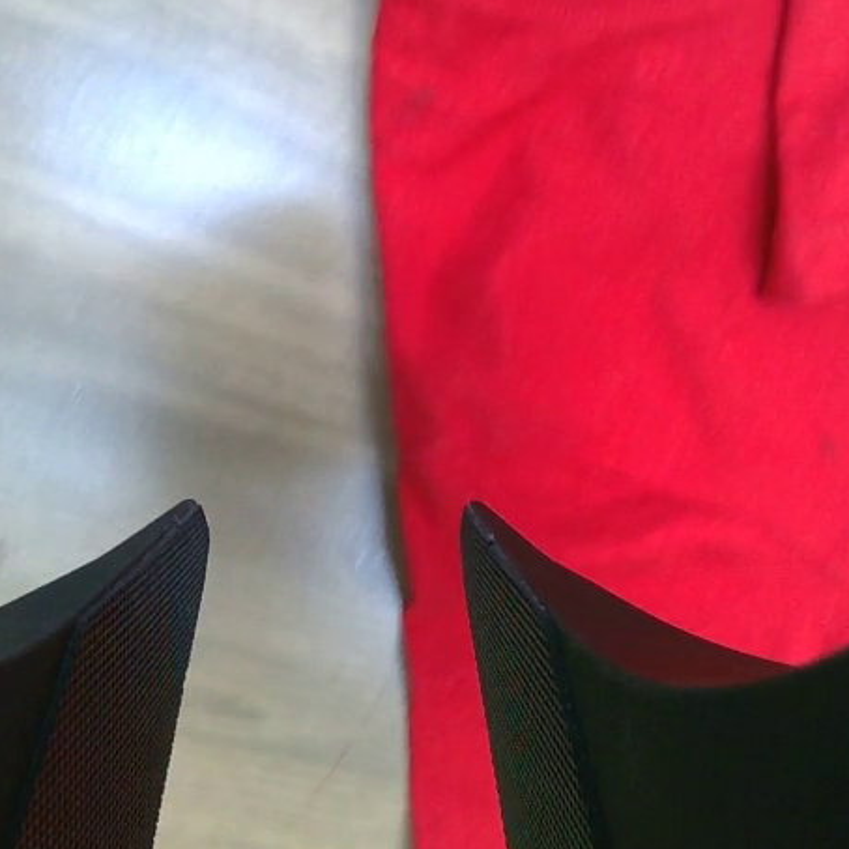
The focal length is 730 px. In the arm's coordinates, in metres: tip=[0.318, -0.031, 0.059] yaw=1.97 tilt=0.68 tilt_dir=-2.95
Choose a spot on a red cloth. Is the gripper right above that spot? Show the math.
Red cloth: at (664, 189)
Where the gripper would land: (307, 462)
Offset right in the image ≈ 0.091 m
Offset up in the image ≈ 0.070 m
Image right, in the arm's axes = (cos(yaw), sin(yaw)) = (cos(1.97), sin(1.97)) = (-0.389, 0.921)
Image up, in the arm's axes = (-sin(yaw), cos(yaw)) = (-0.921, -0.389)
Move = offset right × image right + offset up × image up = 0.091 × (-0.389, 0.921) + 0.070 × (-0.921, -0.389) = (-0.100, 0.057) m
Target = tip + move = (0.318, -0.031) + (-0.100, 0.057) = (0.218, 0.026) m
Length of the move = √((-0.100)² + 0.057²) = 0.115 m
Lined up (within 0.02 m)? 0.115 ≥ 0.02, so no
